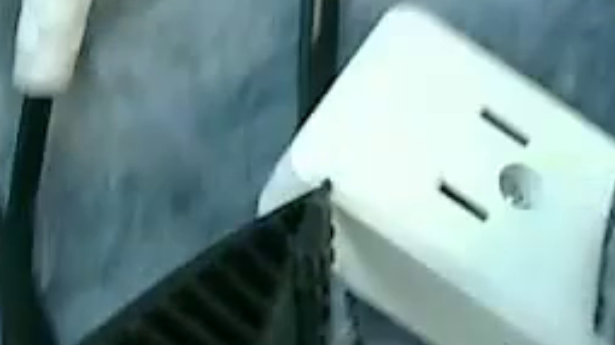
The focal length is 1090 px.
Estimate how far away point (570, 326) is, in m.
0.13
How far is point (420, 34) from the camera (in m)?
0.14
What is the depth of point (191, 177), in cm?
15.2
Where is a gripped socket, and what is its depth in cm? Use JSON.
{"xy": [449, 232], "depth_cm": 13.2}
